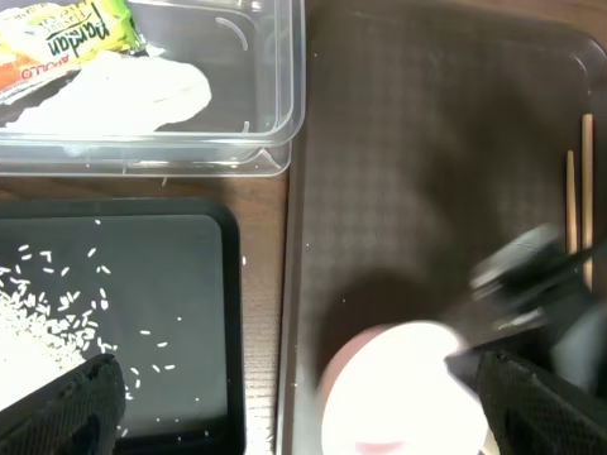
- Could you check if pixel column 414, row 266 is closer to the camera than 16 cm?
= no
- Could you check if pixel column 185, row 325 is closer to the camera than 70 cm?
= yes
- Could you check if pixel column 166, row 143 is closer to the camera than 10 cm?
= no
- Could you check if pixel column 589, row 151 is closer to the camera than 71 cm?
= yes
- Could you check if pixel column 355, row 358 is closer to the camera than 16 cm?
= no
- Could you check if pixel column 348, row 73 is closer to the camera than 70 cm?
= yes
